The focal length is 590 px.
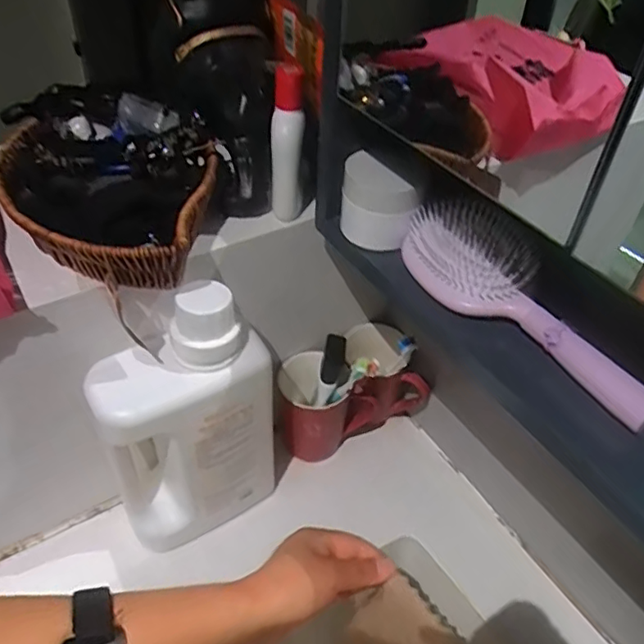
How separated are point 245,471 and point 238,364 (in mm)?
143

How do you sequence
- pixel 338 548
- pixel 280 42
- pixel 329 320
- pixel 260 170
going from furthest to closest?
pixel 329 320
pixel 280 42
pixel 260 170
pixel 338 548

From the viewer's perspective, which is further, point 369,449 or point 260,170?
point 369,449

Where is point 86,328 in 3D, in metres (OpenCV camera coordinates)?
(-0.198, 0.005, 0.498)

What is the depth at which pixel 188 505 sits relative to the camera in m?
0.600

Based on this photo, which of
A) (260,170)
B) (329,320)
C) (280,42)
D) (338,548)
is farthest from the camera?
(329,320)

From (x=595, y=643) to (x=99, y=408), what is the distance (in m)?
0.518

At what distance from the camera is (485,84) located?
684mm

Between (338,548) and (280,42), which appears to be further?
(280,42)

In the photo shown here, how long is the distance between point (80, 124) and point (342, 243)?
0.898 ft

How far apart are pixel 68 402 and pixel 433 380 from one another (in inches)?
15.76

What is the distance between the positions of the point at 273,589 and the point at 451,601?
10.99 inches

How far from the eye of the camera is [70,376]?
1.703 ft

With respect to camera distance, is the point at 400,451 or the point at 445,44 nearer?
the point at 400,451

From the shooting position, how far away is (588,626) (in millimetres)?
589

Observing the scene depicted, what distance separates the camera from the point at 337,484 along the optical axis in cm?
69.9

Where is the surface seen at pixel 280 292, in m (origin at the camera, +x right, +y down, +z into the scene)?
(-0.043, -0.031, 0.620)

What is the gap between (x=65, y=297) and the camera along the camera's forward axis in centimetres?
47.2

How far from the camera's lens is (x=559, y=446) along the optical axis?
2.037ft

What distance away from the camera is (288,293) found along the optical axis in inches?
24.72

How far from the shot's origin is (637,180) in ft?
2.835

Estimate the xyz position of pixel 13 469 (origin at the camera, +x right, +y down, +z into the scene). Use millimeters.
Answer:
(-297, 142, 569)

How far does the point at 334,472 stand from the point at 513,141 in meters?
0.439
